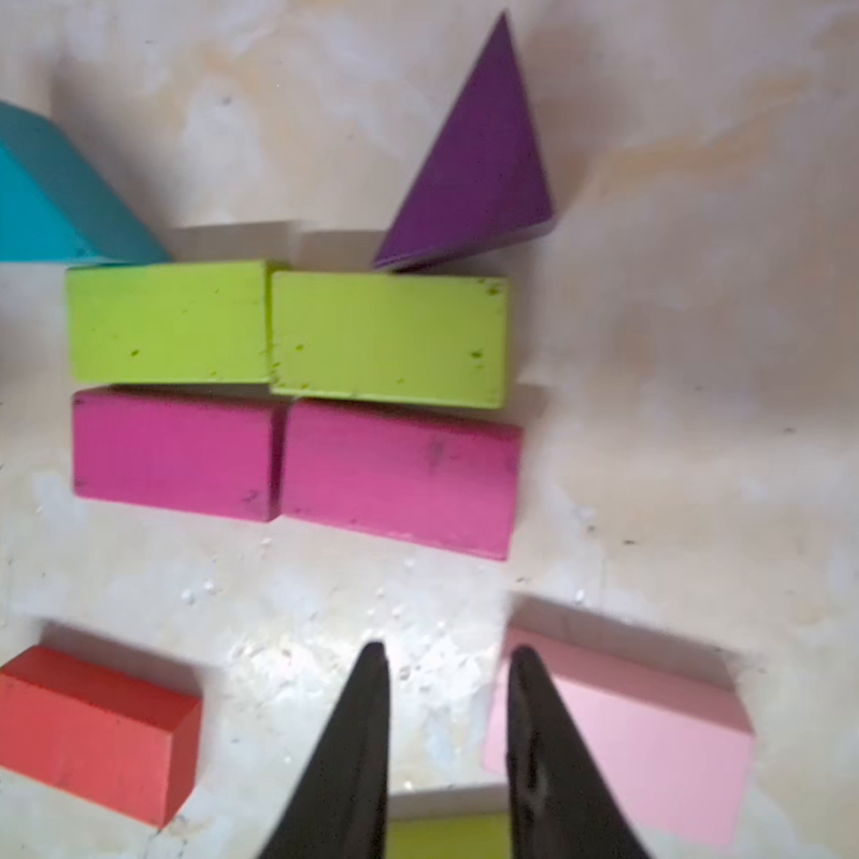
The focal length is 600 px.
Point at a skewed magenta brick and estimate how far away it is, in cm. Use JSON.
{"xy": [177, 452], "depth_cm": 16.1}
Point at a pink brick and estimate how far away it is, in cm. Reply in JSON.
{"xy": [668, 733], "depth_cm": 14.0}
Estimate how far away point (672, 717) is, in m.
0.139
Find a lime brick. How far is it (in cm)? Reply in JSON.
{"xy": [384, 338], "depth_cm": 14.7}
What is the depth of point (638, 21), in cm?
14.5
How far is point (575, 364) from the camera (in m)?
0.153
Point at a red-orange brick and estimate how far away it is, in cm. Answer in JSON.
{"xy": [95, 733], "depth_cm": 17.2}
